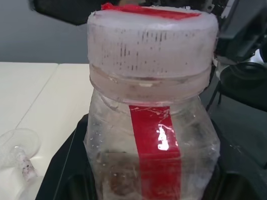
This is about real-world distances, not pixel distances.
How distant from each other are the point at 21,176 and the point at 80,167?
296 millimetres

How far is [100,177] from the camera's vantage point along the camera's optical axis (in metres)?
0.060

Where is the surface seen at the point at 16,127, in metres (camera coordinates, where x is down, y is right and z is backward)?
(0.054, -0.228, -0.376)

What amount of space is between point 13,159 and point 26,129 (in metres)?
0.072

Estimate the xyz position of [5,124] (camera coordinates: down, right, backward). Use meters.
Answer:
(0.049, -0.257, -0.383)

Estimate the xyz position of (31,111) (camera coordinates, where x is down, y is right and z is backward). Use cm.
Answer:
(2.5, -22.5, -42.6)

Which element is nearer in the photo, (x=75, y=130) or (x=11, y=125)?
(x=75, y=130)

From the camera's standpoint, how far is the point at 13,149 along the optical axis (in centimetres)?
32.8

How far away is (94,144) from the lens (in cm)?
6.1

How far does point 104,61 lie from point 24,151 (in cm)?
33.6

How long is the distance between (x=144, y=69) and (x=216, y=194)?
0.146 ft

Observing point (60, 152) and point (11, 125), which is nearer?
point (60, 152)

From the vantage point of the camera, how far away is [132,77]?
0.182 feet

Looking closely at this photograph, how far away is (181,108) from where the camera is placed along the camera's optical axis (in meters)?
0.061

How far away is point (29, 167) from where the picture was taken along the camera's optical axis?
0.304 meters

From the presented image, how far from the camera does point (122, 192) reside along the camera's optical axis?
0.202 feet

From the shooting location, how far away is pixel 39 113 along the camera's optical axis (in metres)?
0.419

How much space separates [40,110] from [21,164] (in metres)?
0.147

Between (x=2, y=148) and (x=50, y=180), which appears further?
(x=2, y=148)

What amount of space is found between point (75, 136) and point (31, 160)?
29.6cm

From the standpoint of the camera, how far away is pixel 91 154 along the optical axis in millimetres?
60
